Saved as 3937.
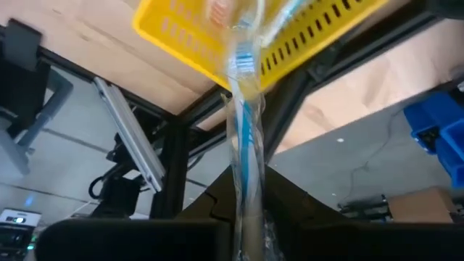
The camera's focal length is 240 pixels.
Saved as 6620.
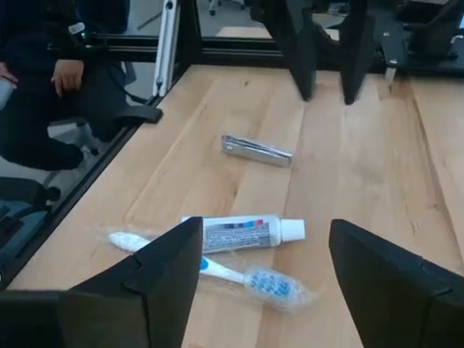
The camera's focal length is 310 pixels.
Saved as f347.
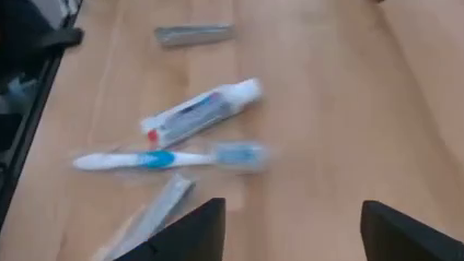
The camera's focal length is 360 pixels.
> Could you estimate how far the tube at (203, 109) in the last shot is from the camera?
roughly 0.282 m
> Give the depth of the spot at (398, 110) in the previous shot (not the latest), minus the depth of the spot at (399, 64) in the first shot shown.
0.126 m
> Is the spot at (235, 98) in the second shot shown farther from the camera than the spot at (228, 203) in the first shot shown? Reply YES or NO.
YES
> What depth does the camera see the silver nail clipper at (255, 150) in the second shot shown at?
roughly 0.326 m
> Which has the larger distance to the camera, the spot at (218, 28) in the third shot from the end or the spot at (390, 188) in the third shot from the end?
the spot at (390, 188) in the third shot from the end
